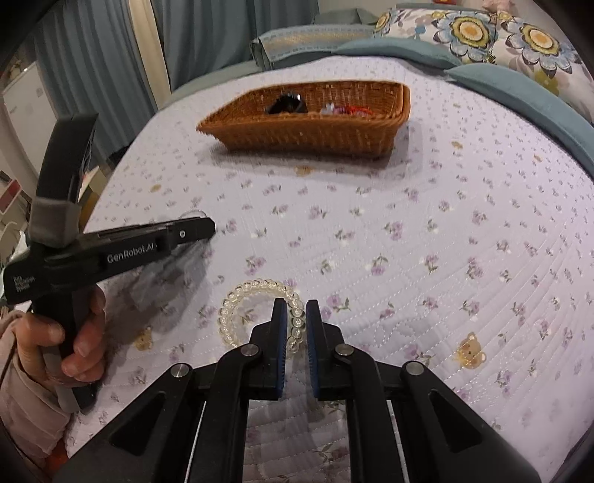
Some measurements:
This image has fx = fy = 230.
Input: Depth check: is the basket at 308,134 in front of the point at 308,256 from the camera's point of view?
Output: No
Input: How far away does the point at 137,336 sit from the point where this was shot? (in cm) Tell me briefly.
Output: Depth: 14.3 cm.
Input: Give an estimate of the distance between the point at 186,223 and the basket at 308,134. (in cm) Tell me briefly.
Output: Around 16.2 cm.
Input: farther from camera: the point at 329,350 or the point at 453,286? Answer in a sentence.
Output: The point at 453,286 is further away.
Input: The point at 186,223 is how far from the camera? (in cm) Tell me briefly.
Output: Roughly 16.7 cm.
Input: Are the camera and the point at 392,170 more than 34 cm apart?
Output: No
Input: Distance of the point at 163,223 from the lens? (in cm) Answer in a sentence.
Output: It's roughly 15.3 cm from the lens.
